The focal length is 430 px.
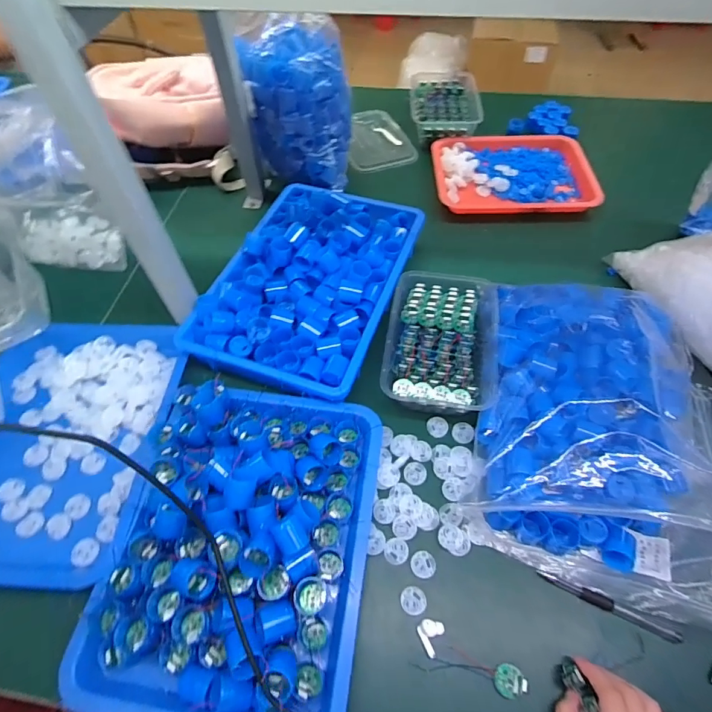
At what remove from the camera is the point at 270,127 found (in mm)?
729

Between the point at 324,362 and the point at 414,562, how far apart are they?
25.0 cm

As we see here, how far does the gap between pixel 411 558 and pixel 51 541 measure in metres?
0.400

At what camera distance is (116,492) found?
0.499 meters

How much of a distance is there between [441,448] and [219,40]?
648 mm

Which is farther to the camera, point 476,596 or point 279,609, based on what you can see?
point 476,596

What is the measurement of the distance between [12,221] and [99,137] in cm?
45.4

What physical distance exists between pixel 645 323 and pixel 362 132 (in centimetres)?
65.8

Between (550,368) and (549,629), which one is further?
(550,368)

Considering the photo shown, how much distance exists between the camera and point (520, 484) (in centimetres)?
45.2

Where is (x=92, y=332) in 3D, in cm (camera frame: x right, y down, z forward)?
(-40.5, -3.7, 66.4)

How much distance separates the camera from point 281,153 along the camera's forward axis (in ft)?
2.476

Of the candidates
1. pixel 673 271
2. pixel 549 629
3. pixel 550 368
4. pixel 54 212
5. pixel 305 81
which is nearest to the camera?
pixel 549 629

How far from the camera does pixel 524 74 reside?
2.129 meters

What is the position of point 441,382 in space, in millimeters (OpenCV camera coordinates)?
(106, 33, 535)

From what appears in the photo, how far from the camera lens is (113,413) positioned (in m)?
0.558

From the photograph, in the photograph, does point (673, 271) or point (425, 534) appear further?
point (673, 271)

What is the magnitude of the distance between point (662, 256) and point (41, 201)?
39.40 inches

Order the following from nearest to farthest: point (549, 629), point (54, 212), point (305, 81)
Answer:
1. point (549, 629)
2. point (305, 81)
3. point (54, 212)

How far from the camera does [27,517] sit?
0.496 metres

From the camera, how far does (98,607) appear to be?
16.32 inches

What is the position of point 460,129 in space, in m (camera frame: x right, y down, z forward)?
(0.212, -0.461, 0.879)

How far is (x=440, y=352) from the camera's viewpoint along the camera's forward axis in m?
0.551
